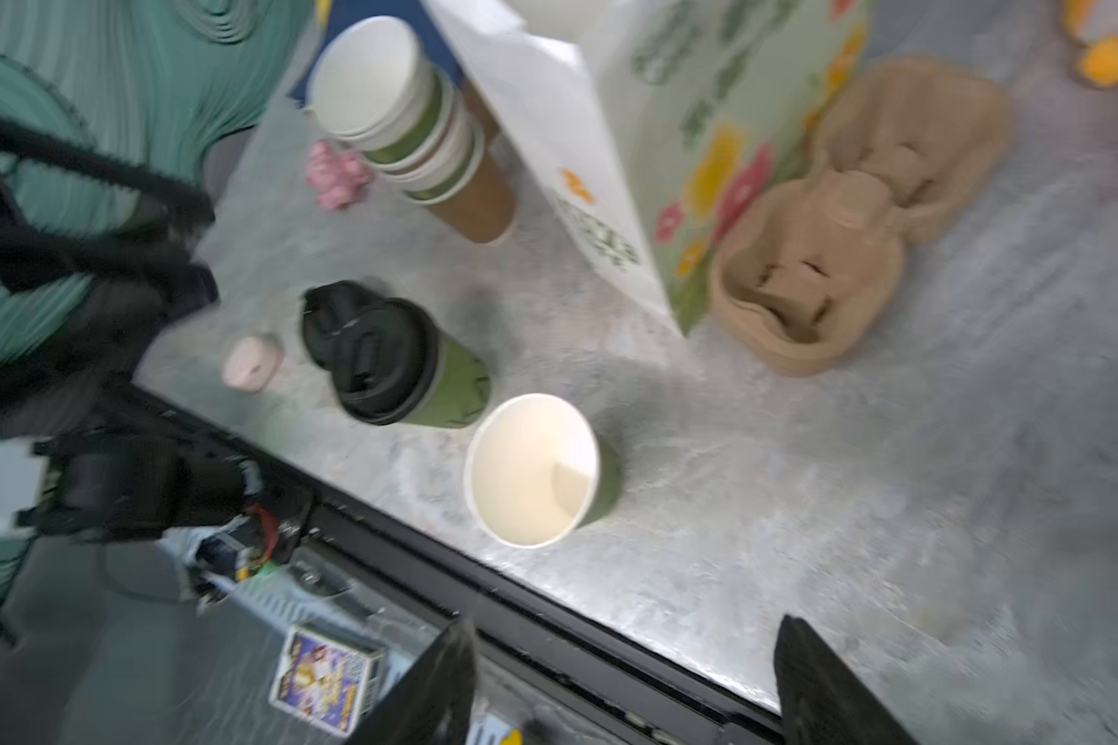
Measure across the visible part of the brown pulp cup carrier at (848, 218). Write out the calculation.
Physical span: about 21.5 cm
Edges: (745, 344), (967, 75)
Span in the image = sqrt((967 - 745)^2 + (344 - 75)^2) = 349 px
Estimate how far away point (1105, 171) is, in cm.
32.4
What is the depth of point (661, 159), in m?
0.20
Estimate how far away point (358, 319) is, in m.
0.33
